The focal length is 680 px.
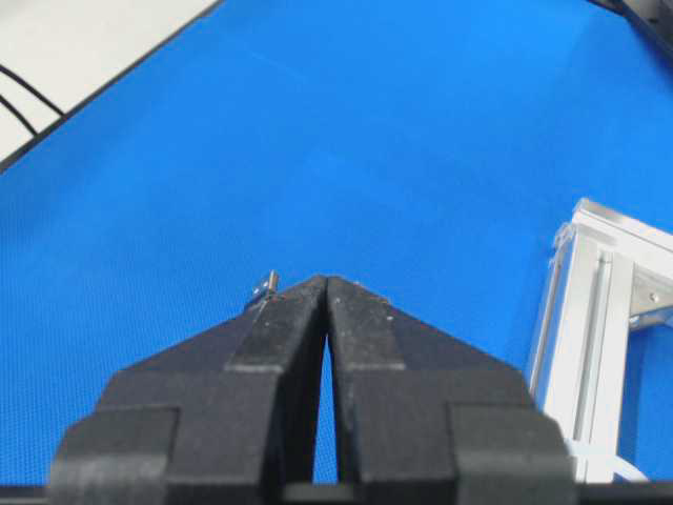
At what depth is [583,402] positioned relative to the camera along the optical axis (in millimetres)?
254

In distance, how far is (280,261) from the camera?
0.298m

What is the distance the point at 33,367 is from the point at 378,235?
0.518 feet

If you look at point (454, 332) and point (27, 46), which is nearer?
point (454, 332)

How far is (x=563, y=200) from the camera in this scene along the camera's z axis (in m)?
0.375

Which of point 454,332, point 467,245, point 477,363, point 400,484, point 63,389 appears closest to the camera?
point 400,484

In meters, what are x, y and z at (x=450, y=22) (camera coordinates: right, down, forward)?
(0.084, -0.171, 0.488)

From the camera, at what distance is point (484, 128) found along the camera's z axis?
0.405m

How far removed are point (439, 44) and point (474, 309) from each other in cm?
23.4

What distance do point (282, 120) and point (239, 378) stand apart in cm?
29.4

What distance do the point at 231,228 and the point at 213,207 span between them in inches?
0.62

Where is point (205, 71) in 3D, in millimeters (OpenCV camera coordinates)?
(-72, -109, 390)

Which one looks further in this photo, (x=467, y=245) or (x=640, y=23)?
(x=640, y=23)

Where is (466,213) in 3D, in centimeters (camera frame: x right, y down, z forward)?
(6.8, -2.5, 34.8)

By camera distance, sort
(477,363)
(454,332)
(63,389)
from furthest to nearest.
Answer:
1. (454,332)
2. (63,389)
3. (477,363)

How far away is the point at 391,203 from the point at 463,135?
0.085 metres

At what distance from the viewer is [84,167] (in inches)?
12.59

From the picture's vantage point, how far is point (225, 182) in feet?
1.081

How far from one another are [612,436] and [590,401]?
15 mm

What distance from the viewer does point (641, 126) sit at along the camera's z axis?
0.444 meters

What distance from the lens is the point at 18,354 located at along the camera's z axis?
24.4cm

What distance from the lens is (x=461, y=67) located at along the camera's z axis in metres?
0.447

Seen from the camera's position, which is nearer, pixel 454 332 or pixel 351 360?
pixel 351 360
